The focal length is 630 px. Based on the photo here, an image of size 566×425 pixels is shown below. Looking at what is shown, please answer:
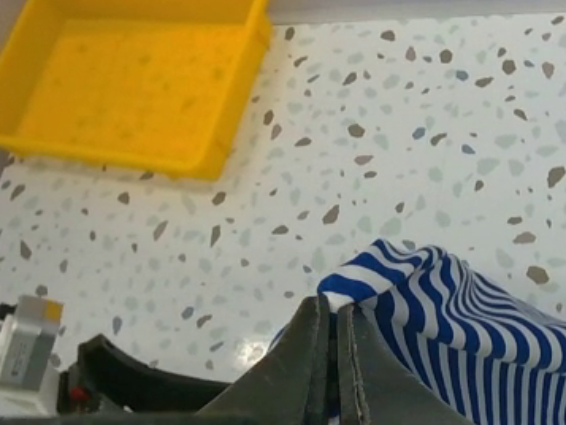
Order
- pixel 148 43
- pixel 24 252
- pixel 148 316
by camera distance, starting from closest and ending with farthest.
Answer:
pixel 148 316, pixel 24 252, pixel 148 43

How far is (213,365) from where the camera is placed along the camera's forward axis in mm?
647

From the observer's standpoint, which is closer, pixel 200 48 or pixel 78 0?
pixel 200 48

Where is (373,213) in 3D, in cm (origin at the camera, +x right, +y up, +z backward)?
(9.5, -0.1, -64.7)

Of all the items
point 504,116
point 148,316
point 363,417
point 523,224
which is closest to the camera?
point 363,417

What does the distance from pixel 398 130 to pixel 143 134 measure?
1.076 ft

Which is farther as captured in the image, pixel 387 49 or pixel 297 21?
pixel 297 21

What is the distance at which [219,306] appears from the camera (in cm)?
67.1

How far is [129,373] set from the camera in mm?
415

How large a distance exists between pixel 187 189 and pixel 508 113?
371 millimetres

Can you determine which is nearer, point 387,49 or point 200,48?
point 387,49

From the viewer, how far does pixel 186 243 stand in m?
0.720

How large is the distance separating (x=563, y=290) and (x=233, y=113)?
1.336 feet

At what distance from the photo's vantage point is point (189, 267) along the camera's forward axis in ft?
2.312

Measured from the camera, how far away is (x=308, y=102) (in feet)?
2.408

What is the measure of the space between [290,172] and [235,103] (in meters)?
0.106

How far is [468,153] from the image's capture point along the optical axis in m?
0.633

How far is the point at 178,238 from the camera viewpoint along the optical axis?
0.726 m

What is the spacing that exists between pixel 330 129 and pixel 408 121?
0.088 m

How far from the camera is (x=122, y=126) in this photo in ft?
2.707

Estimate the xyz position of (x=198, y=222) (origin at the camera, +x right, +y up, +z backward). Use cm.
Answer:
(-9.4, -1.2, -72.4)

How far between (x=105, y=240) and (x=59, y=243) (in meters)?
0.068

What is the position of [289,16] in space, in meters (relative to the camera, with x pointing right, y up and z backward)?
(0.009, 0.243, -0.789)
